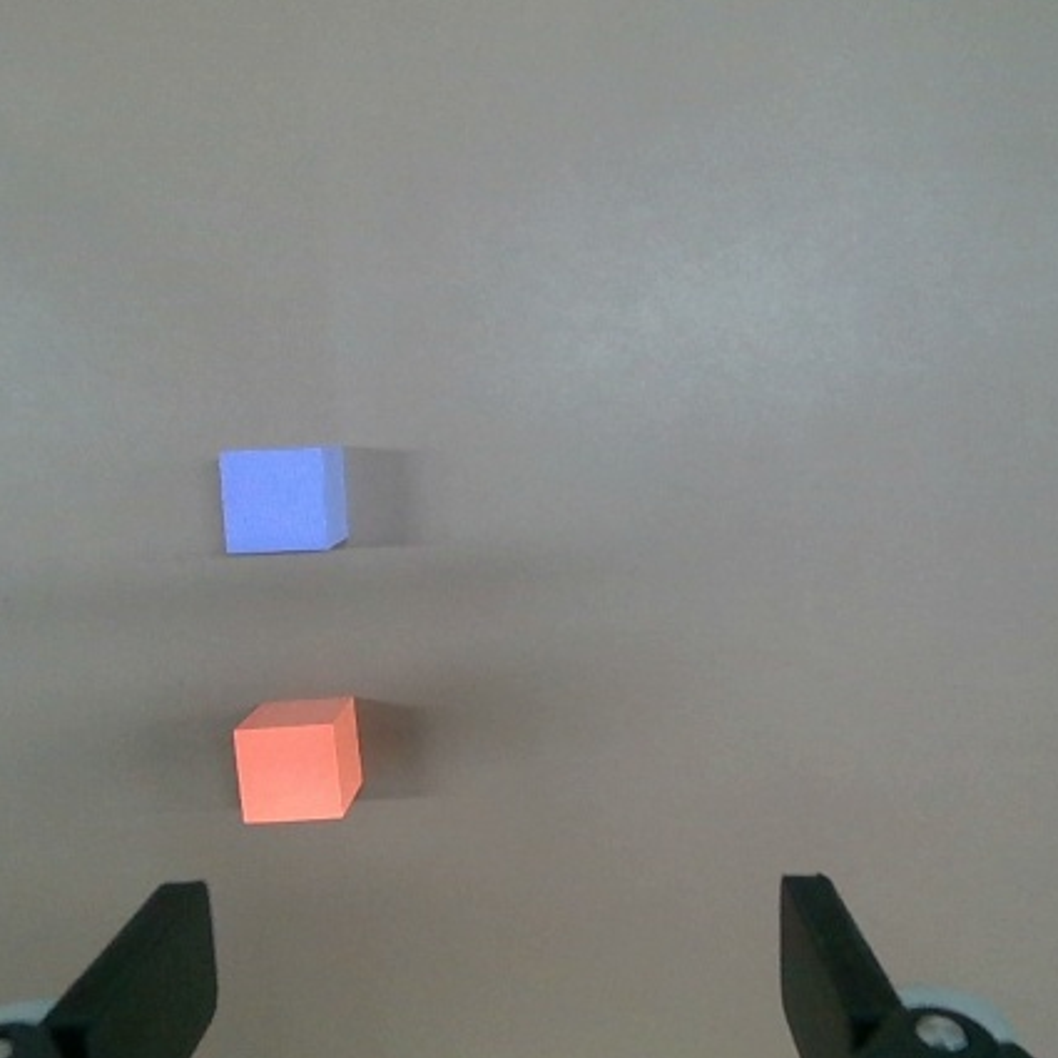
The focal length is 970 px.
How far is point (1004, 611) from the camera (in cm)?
62.7
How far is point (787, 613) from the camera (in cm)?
62.9
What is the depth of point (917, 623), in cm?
62.9
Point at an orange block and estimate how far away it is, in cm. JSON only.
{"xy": [297, 753], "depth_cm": 58.6}
